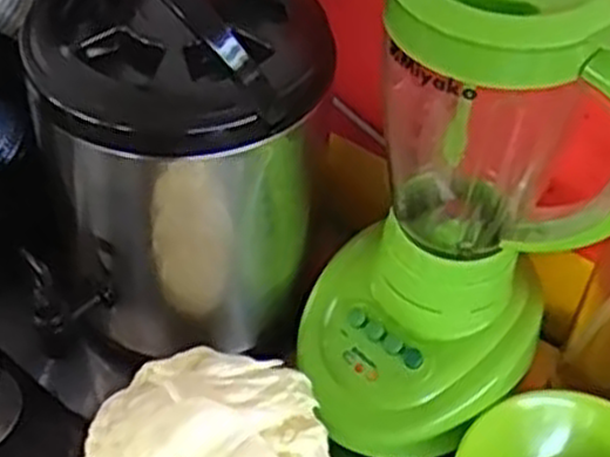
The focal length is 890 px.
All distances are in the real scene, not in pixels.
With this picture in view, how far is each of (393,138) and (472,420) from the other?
8.83 inches

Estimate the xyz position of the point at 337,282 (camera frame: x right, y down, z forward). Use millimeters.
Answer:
(26, 44, 714)

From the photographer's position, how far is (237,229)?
0.688 meters

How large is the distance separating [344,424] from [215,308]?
14.0 cm

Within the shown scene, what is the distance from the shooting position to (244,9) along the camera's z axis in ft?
2.134

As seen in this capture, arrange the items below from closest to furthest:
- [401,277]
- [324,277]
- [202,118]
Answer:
[202,118] → [401,277] → [324,277]

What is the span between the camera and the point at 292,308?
73.8 centimetres

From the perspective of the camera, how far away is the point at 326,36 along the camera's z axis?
606mm

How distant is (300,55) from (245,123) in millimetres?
65

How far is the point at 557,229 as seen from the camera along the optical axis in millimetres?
568

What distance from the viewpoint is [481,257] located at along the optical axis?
0.619 metres

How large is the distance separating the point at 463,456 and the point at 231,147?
0.278 meters

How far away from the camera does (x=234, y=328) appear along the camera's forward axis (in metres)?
0.728

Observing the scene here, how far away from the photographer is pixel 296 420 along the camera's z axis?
0.615 metres

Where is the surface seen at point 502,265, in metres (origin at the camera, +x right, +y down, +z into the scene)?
(0.141, 0.026, 0.639)

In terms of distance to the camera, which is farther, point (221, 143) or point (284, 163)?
point (284, 163)

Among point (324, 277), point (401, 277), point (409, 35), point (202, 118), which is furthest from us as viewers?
point (324, 277)

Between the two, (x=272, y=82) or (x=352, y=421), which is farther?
(x=352, y=421)

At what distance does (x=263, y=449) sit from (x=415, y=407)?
0.428 ft

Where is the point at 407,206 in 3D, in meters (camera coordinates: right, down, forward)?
(0.074, -0.016, 0.641)

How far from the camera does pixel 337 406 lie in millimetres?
676

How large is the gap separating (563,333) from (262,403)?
257 millimetres

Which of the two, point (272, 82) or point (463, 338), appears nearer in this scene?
point (272, 82)
